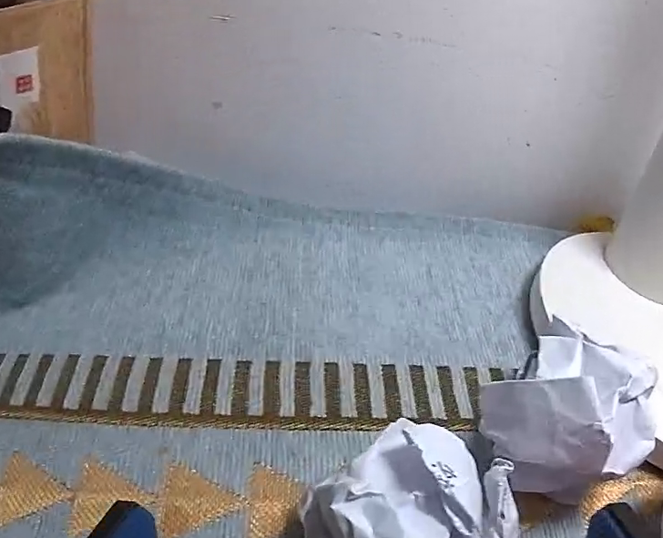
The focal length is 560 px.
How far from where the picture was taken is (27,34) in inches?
6.06

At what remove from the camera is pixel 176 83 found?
23.6cm

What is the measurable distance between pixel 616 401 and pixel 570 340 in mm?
28

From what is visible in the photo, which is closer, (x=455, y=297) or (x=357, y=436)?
(x=357, y=436)

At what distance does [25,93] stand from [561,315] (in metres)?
0.215

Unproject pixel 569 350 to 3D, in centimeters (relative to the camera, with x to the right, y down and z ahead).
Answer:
(7.1, 2.3, 15.6)

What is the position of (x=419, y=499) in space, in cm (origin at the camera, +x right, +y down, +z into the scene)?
(1.8, 4.7, 10.7)

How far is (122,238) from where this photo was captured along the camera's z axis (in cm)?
21.9

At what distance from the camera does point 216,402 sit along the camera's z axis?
0.582ft

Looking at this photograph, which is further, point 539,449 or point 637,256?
point 637,256

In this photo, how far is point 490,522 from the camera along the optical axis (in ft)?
0.370

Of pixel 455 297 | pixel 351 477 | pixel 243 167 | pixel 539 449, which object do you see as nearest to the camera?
pixel 351 477

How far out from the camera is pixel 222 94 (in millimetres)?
242

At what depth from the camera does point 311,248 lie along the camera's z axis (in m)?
0.251

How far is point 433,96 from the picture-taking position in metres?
0.250

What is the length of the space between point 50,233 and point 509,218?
0.222m

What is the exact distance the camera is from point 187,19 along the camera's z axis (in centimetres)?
22.1

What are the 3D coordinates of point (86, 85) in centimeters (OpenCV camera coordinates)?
(-9.7, -7.6, 20.1)

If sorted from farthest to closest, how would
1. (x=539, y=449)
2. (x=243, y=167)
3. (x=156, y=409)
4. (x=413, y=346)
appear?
1. (x=243, y=167)
2. (x=413, y=346)
3. (x=156, y=409)
4. (x=539, y=449)

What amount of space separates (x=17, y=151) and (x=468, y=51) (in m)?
0.190

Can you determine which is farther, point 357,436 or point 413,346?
point 413,346

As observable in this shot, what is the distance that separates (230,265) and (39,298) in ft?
0.267
